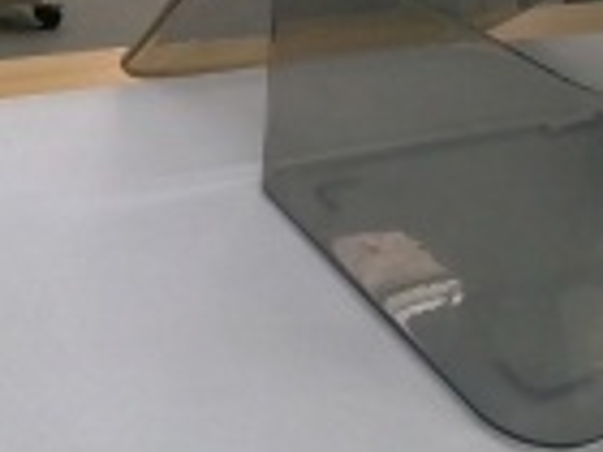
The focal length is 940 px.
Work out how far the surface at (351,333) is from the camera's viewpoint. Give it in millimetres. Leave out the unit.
283

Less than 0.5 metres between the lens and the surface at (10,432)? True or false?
true

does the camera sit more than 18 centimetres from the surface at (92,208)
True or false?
true

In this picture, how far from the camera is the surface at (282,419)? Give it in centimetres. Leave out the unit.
24.8

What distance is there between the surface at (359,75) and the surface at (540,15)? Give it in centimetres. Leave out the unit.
16.0

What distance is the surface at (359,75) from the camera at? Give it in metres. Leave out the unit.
0.272

